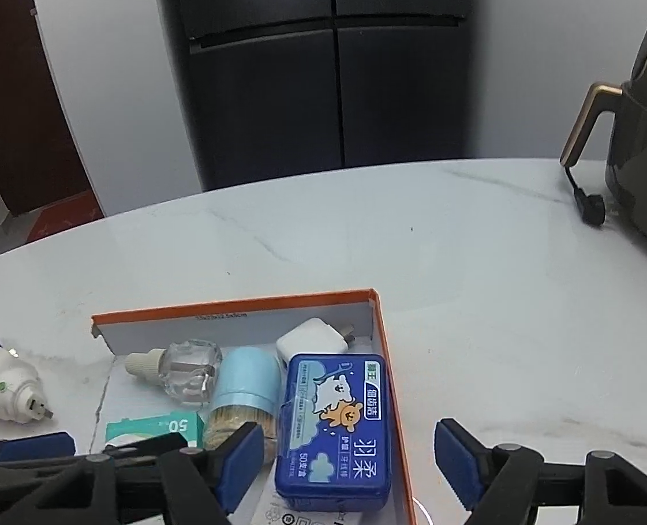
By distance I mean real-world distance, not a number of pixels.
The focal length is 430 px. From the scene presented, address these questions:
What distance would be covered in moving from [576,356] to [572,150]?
0.908 feet

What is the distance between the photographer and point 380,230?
0.444 meters

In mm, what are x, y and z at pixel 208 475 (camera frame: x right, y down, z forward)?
(-28, 50, 91)

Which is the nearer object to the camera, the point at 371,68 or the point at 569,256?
the point at 569,256

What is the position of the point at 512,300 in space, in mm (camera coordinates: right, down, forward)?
(167, 30, 354)

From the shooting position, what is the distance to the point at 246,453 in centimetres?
10.8

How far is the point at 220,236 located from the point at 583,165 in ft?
1.579

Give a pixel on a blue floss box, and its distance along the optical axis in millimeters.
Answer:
[337, 430], 214 millimeters

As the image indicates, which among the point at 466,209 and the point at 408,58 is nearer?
the point at 466,209

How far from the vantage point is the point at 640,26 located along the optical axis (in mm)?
541

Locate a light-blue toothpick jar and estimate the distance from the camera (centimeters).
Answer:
[242, 389], 25.4 centimeters

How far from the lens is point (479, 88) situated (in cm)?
125.9

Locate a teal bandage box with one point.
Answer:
[155,430]

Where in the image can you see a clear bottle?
(187, 369)

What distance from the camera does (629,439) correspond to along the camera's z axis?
0.237 metres

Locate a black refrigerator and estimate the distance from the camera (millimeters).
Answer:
[322, 49], 1127 millimeters

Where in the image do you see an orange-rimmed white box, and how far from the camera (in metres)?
[236,304], 0.312 metres

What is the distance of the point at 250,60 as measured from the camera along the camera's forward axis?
3.658 feet

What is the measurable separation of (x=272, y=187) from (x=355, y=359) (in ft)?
1.079

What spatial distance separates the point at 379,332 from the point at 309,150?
112.7 cm

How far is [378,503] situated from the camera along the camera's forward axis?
0.195 metres

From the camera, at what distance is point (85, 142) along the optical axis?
3.717 ft
